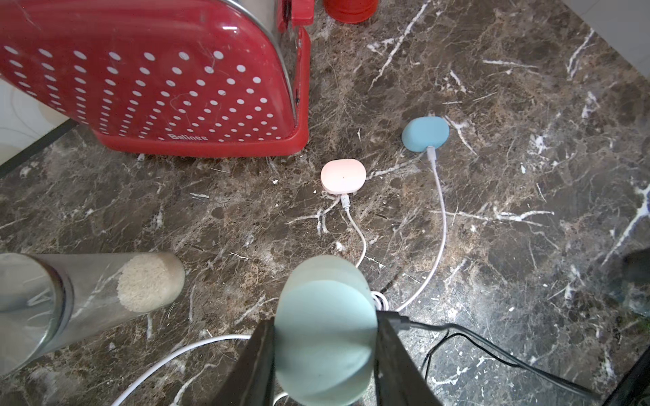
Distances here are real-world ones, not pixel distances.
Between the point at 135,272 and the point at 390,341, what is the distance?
0.25 m

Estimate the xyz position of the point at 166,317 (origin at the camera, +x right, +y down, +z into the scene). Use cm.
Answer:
(-19.6, 13.5, 28.5)

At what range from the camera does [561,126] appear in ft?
1.10

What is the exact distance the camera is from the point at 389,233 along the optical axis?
0.31m

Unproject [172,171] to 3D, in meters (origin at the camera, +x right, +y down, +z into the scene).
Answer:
(-0.208, -0.041, 0.316)

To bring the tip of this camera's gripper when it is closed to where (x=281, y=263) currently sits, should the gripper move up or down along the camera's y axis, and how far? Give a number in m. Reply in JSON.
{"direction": "down", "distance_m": 0.024}

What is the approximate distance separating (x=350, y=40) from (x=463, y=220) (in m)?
0.30

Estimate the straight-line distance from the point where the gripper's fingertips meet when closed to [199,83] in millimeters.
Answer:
194

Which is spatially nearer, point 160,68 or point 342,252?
point 160,68

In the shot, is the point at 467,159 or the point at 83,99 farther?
the point at 467,159

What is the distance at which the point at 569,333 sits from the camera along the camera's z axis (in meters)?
0.29

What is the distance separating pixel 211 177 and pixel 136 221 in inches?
4.37

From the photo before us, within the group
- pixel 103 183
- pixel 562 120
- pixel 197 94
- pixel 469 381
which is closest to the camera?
pixel 197 94

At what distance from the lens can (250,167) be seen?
0.32 m

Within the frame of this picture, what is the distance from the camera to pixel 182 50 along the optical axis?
0.16 m

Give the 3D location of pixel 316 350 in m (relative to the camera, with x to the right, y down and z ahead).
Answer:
(-0.002, 0.051, 0.085)

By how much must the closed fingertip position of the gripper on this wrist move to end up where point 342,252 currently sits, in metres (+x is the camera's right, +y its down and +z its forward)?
(0.027, 0.012, 0.207)

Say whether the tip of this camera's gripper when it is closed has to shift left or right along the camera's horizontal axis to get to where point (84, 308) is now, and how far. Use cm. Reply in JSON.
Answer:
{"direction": "left", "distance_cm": 17.5}

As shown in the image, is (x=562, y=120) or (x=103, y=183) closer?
(x=103, y=183)

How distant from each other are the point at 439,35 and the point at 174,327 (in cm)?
54.5

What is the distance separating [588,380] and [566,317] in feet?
0.23

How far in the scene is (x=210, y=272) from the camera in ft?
0.97

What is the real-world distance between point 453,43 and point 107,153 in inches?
21.13

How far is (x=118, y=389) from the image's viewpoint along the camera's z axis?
27.1 cm

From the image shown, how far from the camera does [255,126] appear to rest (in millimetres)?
249

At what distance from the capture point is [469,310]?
29.3 cm

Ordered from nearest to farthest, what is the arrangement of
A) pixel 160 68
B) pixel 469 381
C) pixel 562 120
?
1. pixel 160 68
2. pixel 469 381
3. pixel 562 120
